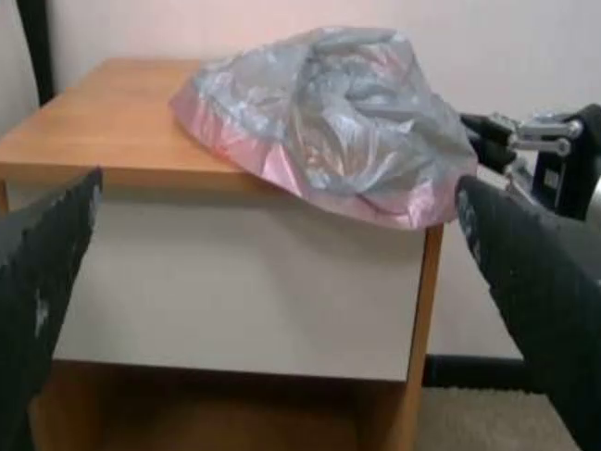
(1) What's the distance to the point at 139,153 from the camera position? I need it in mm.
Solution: The depth is 366 mm.
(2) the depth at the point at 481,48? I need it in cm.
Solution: The point at 481,48 sits about 66.2 cm away.
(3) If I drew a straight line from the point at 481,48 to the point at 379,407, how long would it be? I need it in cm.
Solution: The distance is about 40.1 cm.
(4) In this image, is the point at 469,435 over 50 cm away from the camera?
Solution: Yes
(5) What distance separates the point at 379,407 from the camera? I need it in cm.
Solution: The camera is 54.2 cm from the point at 379,407.
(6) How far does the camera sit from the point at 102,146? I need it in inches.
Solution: Around 14.7 in.
